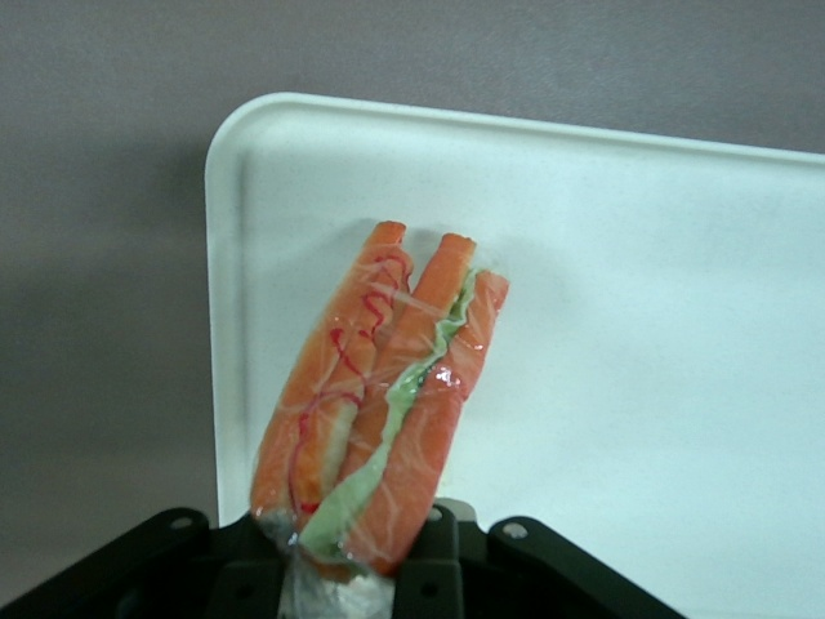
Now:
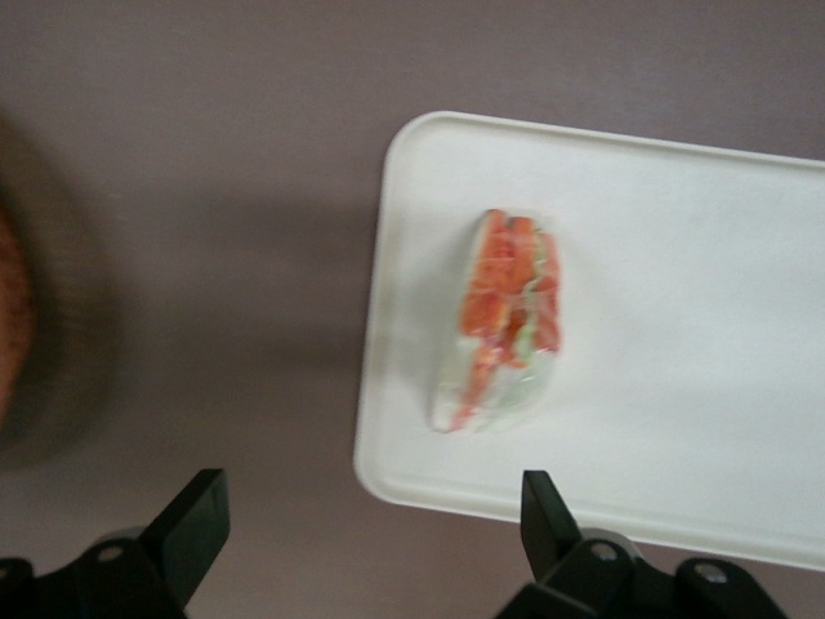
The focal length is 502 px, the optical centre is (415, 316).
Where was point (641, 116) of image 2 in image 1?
[583, 94]
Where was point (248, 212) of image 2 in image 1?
[13, 253]
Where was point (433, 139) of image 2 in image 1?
[277, 137]
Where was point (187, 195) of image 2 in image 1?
out of view
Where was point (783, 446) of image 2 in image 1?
[775, 520]
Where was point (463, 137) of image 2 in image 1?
[322, 132]
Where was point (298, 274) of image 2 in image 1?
[106, 338]
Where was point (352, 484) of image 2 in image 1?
hidden
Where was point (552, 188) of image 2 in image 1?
[460, 204]
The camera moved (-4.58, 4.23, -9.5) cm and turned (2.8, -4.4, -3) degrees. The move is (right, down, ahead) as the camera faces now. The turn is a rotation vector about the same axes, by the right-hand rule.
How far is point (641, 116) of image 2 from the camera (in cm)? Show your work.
Match in image 1: (583, 94)
Lens distortion: small
With the camera's turn undone = (583, 94) rotated by (-2.8, 4.4, 3) degrees = (634, 127)
Parallax in y = 127 − 116 = 11 px
Pixels from centre = 127 − 316 = -189 px
Depth = (focal length × move down − pixels from centre × move ahead) ÷ parallax = (502 × 4.23 − (-189) × (-9.5)) ÷ 11 = (2123.46 − 1795.5) ÷ 11 = 327.96 ÷ 11 = 29.8 cm
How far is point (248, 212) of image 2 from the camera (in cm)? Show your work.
Match in image 1: (13, 253)
Lens distortion: small
With the camera's turn undone = (13, 253) rotated by (-2.8, 4.4, 3) degrees = (78, 262)
Parallax in x = 78 − 248 = -170 px
Pixels from centre = 78 − 415 = -337 px
Depth = (focal length × move right − pixels from centre × move ahead) ÷ parallax = (502 × (-4.58) − (-337) × (-9.5)) ÷ (-170) = (-2299.16 − 3201.5) ÷ (-170) = -5500.66 ÷ (-170) = 32.4 cm
